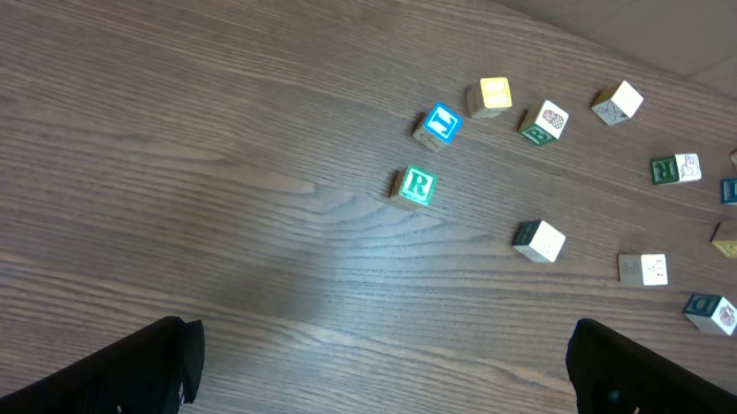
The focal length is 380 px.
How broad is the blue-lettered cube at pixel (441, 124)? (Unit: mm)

around 33 mm

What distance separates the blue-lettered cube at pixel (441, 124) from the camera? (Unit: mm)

around 345 mm

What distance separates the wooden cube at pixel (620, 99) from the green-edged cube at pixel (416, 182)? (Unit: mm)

around 252 mm

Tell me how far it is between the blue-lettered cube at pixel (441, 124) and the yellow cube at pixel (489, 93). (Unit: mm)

around 62 mm

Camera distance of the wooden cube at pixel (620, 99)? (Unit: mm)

around 395 mm

